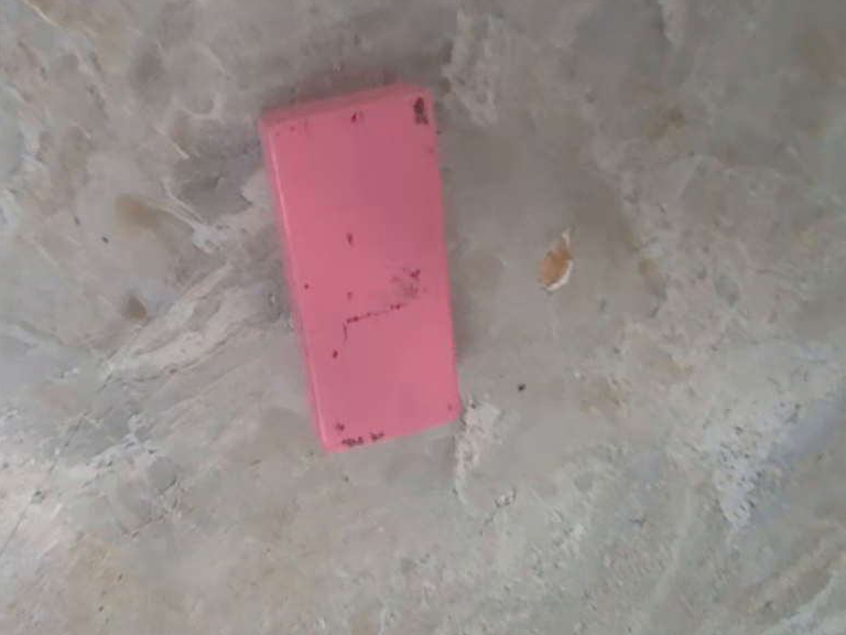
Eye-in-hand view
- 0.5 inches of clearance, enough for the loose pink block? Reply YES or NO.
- NO.
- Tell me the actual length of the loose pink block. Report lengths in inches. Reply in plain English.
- Looks like 2.4 inches.
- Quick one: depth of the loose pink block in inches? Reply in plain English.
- The depth is 5.2 inches.
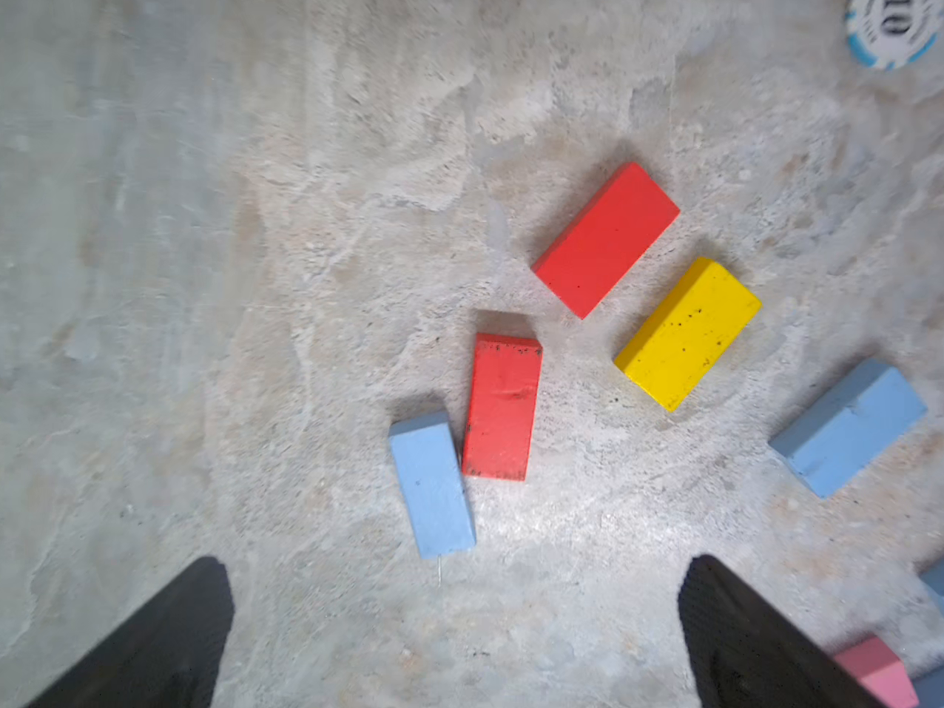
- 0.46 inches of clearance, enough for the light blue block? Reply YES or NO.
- NO.
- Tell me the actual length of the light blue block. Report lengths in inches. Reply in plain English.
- Looks like 2.5 inches.
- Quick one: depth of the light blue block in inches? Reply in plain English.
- The depth is 8.8 inches.
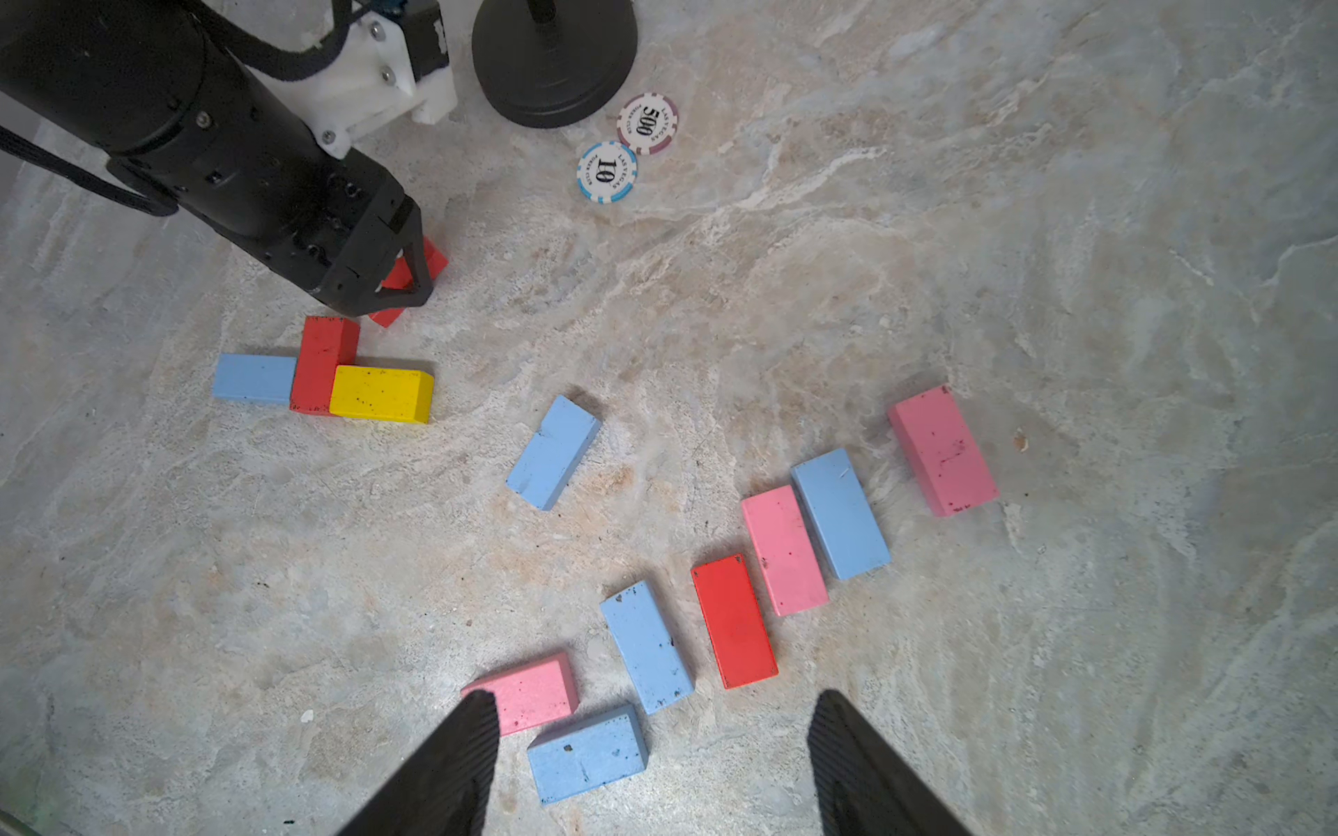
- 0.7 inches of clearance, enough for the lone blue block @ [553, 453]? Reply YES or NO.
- NO.
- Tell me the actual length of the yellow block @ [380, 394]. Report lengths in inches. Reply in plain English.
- Looks like 2.5 inches.
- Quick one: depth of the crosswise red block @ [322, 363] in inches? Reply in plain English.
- The depth is 12.1 inches.
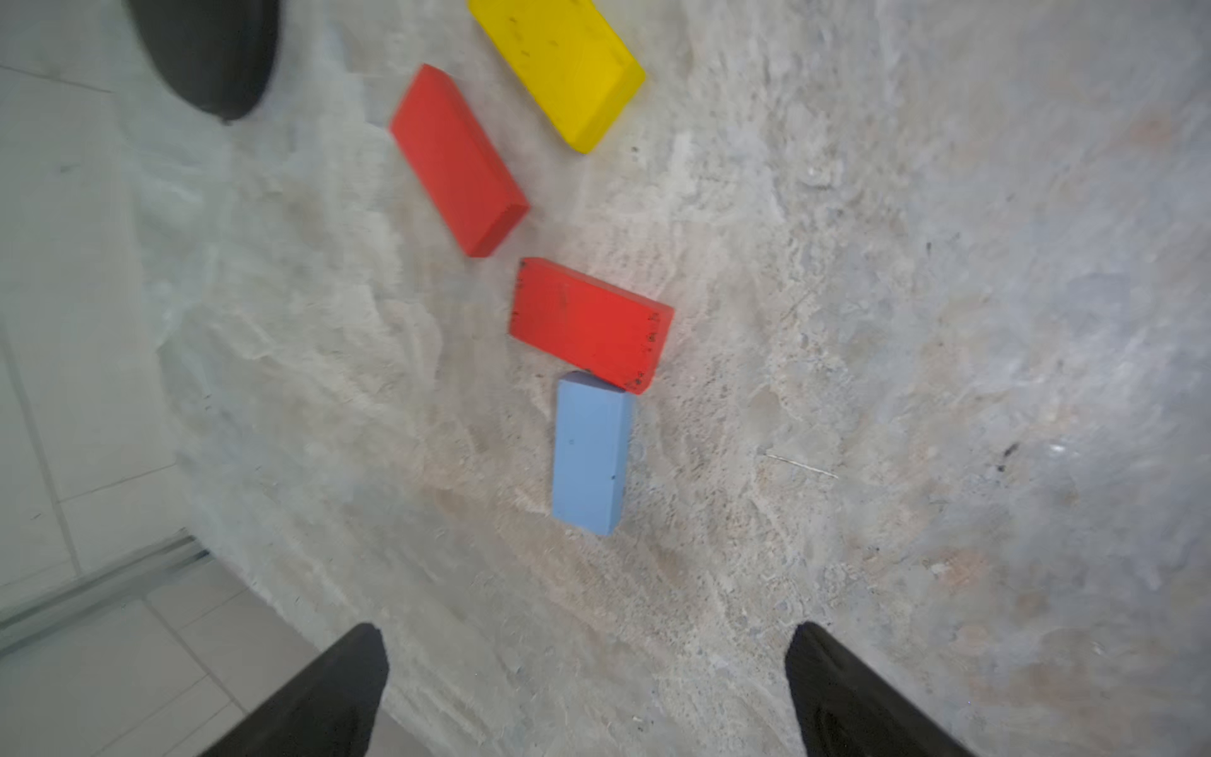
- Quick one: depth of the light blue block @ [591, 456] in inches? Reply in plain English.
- The depth is 6.6 inches.
